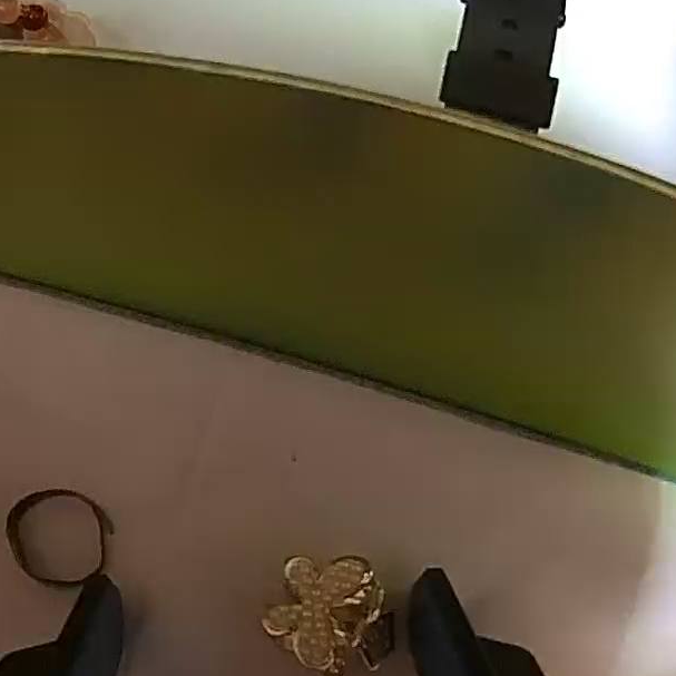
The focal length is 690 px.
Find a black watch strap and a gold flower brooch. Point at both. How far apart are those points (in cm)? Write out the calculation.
Black watch strap: at (503, 40), depth ~ 10.8 cm
Gold flower brooch: at (329, 614), depth ~ 11.3 cm
Gap across the image ~ 10.8 cm
Depth gap = 11.3 - 10.8 = 0.5 cm
Straight-line distance = sqrt(gap across the image**2 + depth gap**2) = sqrt(10.8**2 + 0.5**2) = 10.8 cm
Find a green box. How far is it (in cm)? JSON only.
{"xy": [281, 212], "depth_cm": 10.3}
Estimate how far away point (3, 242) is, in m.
0.14
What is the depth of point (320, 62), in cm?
18.9
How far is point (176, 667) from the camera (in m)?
0.12
